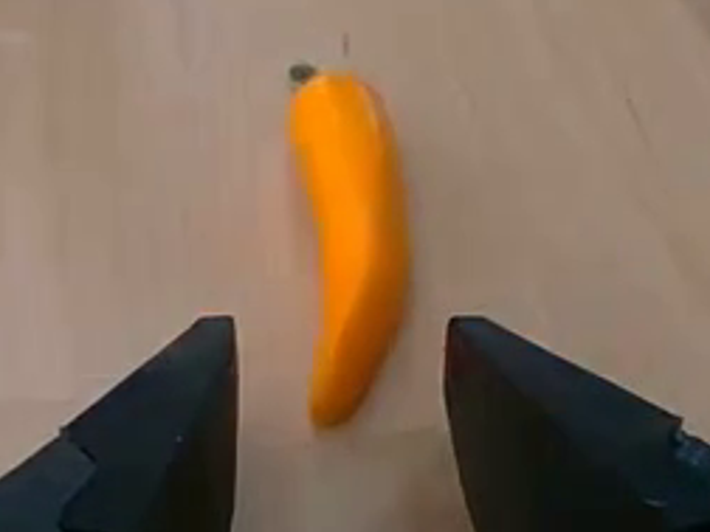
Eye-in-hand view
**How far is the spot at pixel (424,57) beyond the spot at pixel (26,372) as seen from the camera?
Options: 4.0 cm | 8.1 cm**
4.0 cm

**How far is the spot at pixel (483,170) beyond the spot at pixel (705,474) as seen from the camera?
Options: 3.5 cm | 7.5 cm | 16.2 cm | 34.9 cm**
7.5 cm

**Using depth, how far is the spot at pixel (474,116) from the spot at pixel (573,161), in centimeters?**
1.7 cm.

